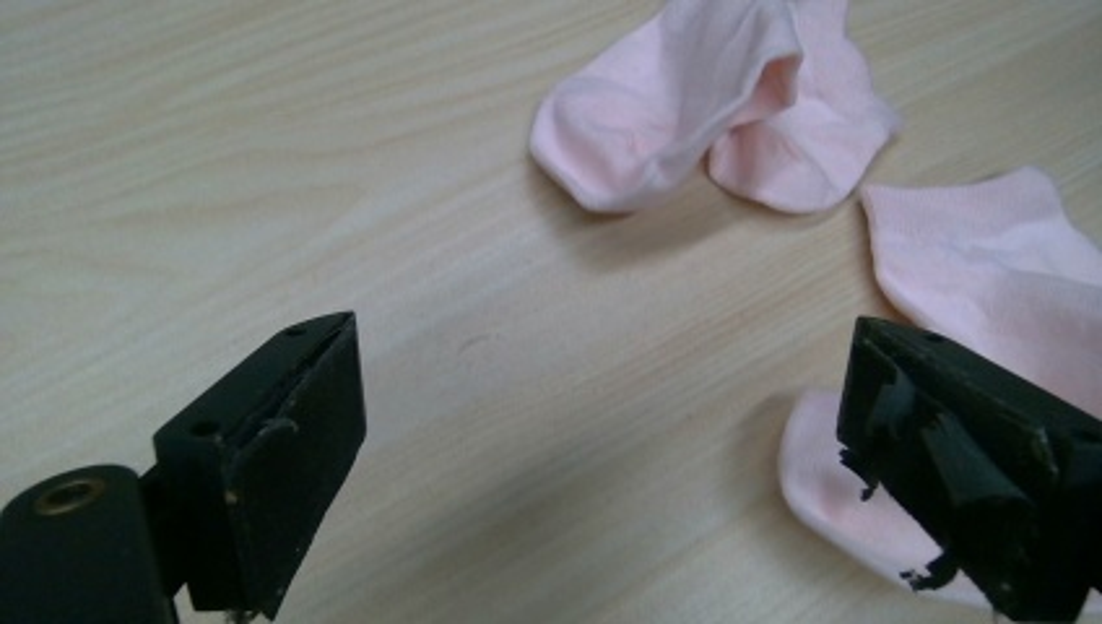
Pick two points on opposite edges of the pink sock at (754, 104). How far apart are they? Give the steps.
Physical size: about 12.1 cm
Edges: (541, 108), (879, 103)
Size in the image = sqrt((879 - 541)^2 + (108 - 103)^2) = 338 px
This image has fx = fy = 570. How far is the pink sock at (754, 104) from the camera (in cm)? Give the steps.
Depth = focal length * physical size / size in the image = 570 * 12.1 / 338 = 20.4 cm
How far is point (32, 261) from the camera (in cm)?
15.1
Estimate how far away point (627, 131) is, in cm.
18.1
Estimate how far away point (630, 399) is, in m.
0.15
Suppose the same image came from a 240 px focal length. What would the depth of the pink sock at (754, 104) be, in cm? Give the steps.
Depth = focal length * physical size / size in the image = 240 * 12.1 / 338 = 8.6 cm
